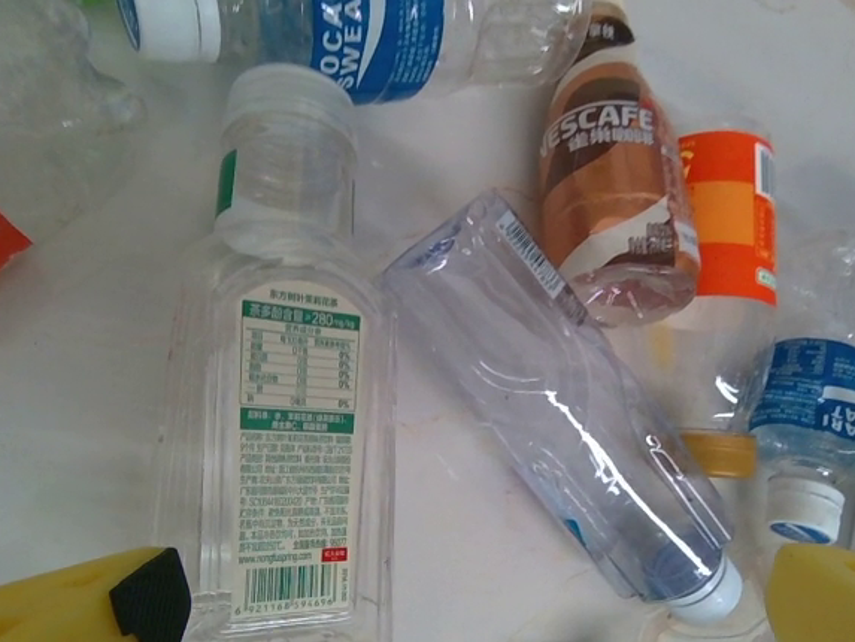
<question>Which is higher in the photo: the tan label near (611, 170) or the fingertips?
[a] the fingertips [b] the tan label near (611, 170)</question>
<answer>b</answer>
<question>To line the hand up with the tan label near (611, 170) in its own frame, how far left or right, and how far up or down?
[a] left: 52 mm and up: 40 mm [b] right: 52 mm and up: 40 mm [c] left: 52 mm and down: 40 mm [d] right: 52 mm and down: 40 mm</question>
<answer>b</answer>
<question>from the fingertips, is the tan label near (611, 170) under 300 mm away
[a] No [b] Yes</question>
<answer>b</answer>
